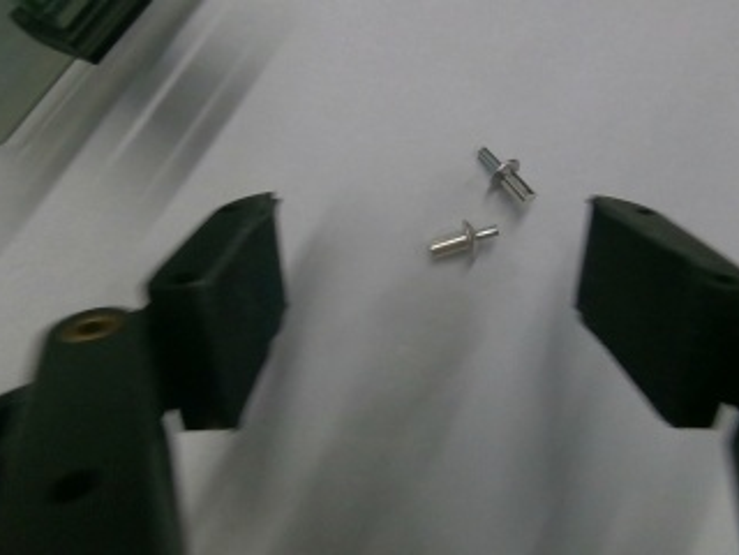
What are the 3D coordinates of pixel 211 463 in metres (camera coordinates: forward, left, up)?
(0.115, 0.035, -0.042)

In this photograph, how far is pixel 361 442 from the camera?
117mm

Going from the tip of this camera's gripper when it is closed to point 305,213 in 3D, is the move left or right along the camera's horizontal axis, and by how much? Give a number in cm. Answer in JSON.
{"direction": "left", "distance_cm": 2.8}

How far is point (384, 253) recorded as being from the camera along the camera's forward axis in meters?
0.12

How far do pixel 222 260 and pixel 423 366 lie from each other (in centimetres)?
5.9

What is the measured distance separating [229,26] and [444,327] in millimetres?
94

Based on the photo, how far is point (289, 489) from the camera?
11.5 cm

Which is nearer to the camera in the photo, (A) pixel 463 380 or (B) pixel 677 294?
(B) pixel 677 294

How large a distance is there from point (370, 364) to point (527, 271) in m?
0.05

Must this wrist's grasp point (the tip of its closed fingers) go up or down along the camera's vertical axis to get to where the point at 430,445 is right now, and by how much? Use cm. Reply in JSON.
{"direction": "down", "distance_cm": 4.4}

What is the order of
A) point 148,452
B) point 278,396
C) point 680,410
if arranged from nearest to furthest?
point 148,452 → point 680,410 → point 278,396

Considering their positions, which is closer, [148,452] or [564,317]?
[148,452]

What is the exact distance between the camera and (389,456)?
117 millimetres

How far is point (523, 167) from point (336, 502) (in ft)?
0.31

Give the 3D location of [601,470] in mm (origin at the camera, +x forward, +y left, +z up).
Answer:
(119, -57, -47)

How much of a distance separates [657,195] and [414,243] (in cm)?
6.8

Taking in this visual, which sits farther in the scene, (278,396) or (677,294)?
(278,396)

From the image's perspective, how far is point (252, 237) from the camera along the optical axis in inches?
3.56

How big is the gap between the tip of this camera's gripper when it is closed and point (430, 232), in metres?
0.02

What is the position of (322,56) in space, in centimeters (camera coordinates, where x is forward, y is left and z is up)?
(13.1, 1.2, 5.7)

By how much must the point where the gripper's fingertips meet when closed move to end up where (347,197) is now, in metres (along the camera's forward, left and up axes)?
(0.018, 0.018, 0.015)

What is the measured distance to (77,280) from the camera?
0.12 meters

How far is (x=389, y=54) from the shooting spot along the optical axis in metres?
0.13

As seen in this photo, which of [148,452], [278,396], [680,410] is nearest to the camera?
[148,452]

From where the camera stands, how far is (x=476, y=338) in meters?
0.12

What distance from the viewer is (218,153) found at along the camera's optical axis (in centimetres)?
12.6

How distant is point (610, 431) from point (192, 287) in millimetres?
104
